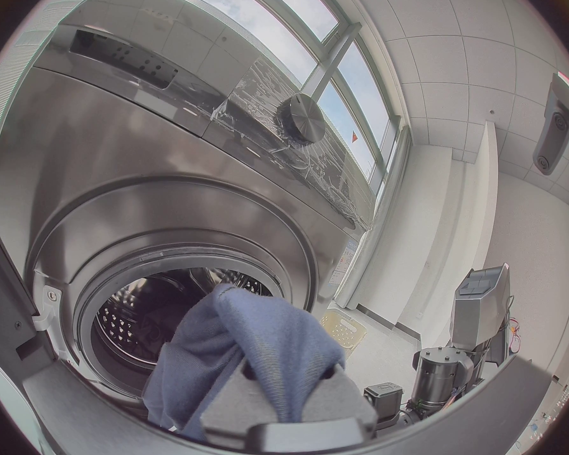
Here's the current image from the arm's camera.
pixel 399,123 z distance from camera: 1.87 m.
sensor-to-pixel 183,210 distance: 0.14 m.
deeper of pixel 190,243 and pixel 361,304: Pixel 361,304.
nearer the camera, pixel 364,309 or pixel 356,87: Pixel 356,87.
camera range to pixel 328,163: 0.22 m.
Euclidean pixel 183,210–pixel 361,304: 2.52 m.
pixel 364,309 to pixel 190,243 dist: 2.53 m.
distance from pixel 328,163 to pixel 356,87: 1.80 m.
